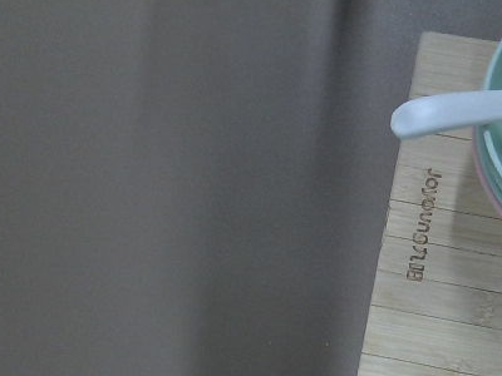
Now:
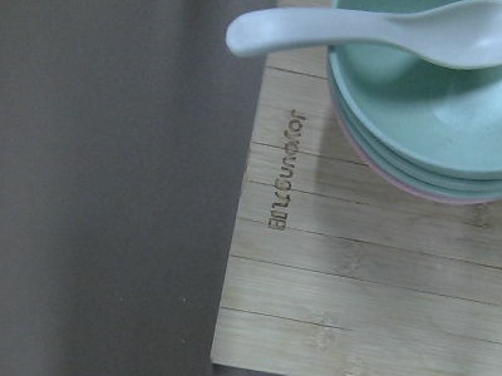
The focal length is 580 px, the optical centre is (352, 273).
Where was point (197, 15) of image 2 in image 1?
[340, 84]
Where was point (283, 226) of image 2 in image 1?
[420, 277]
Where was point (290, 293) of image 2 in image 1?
[427, 341]
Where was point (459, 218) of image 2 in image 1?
out of view
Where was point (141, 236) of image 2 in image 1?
[289, 286]
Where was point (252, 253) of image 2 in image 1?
[392, 303]
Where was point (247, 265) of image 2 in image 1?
[387, 314]
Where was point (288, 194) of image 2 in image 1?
[424, 248]
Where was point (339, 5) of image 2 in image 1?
[490, 86]
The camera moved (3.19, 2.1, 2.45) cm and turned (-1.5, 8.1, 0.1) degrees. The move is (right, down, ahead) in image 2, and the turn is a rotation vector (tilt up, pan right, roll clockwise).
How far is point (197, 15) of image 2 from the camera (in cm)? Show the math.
Same point in image 1: (340, 84)
Lens distortion: small
Corrected for the turn = (340, 84) rotated by (1.5, -8.1, -0.1) degrees = (256, 65)
Shift in x = 256 − 197 = 59 px
Pixels from centre = 256 − 352 = -96 px
Depth = (focal length × move right − pixels from centre × move ahead) / shift = (580 × 3.19 − (-96) × 2.45) / 59 = (1850.2 − (-235.2)) / 59 = 2085.4 / 59 = 35.3 cm
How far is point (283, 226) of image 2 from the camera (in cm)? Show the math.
Same point in image 1: (420, 277)
Lens distortion: small
Corrected for the turn = (420, 277) rotated by (1.5, -8.1, -0.1) degrees = (338, 262)
Shift in x = 338 − 283 = 55 px
Pixels from centre = 338 − 352 = -14 px
Depth = (focal length × move right − pixels from centre × move ahead) / shift = (580 × 3.19 − (-14) × 2.45) / 55 = (1850.2 − (-34.3)) / 55 = 1884.5 / 55 = 34.3 cm
